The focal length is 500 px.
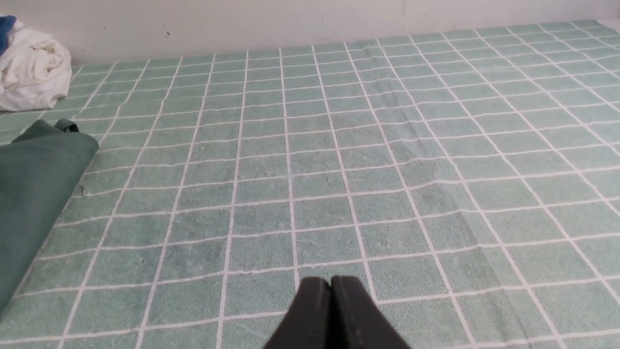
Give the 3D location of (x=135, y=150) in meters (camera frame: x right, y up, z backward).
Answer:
(-0.182, 0.025, -0.526)

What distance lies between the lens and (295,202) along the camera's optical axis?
0.423 m

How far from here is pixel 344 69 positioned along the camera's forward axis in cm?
69.3

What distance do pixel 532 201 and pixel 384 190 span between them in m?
0.118

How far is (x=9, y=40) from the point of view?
706 millimetres

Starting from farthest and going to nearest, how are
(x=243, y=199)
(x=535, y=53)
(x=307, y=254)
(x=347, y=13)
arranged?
(x=347, y=13), (x=535, y=53), (x=243, y=199), (x=307, y=254)

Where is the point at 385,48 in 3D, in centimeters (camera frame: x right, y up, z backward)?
(11.4, 19.0, -75.8)

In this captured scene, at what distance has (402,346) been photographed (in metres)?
0.083

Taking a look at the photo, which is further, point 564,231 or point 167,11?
point 167,11

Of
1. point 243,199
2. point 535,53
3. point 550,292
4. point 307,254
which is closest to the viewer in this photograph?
point 550,292

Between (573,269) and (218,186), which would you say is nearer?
(573,269)

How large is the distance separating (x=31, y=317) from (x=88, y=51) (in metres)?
0.554

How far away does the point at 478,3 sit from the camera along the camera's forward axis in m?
0.776

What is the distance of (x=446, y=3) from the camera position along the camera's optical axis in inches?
30.42

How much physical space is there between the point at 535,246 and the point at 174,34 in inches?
24.23

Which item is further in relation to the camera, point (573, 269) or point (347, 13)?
point (347, 13)

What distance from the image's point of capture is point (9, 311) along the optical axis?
335 mm

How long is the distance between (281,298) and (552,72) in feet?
1.610

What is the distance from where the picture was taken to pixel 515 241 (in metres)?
0.361

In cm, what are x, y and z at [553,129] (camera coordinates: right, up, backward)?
(24.4, 4.5, -50.3)

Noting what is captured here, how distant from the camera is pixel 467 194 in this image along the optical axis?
1.365 ft

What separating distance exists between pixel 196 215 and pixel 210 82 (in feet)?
1.037

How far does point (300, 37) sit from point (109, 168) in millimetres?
405
